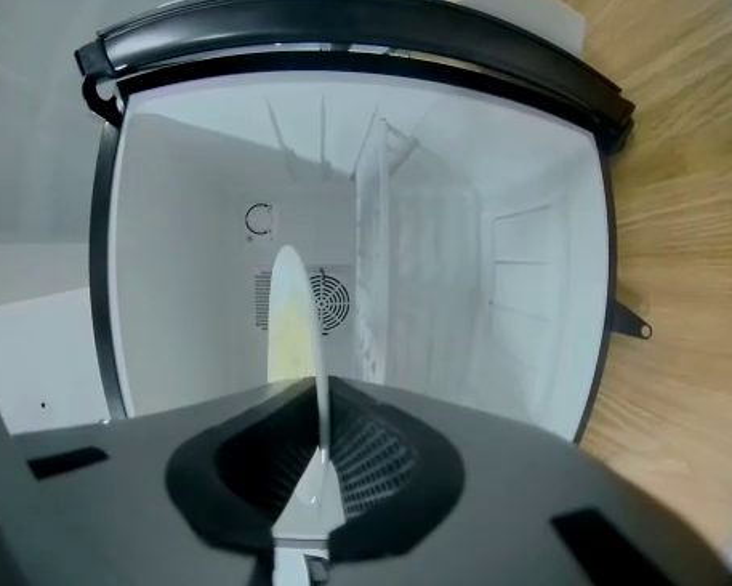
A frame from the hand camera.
Hey, which is nearer the camera, pixel (157, 151) or pixel (527, 149)? Reply in plain English.
Pretty sure it's pixel (157, 151).
Which lies at the greater depth: pixel (143, 397) or pixel (465, 369)? Reply in plain English.
Pixel (465, 369) is deeper.
Is it pixel (103, 239) or pixel (313, 223) that's farther from the camera? Reply in plain English.
Pixel (313, 223) is the farther one.
Estimate the camera's range to pixel (313, 92). Round it. Reply in plain English.
12 centimeters, roughly.
How far do you reckon pixel (527, 149) is from pixel (103, 239)? Round it. Reply in plain English.
Roughly 36 centimeters.
Find the distance between pixel (143, 397) and pixel (157, 151). Round it. Reply in plain English.
Estimated: 20 centimeters.
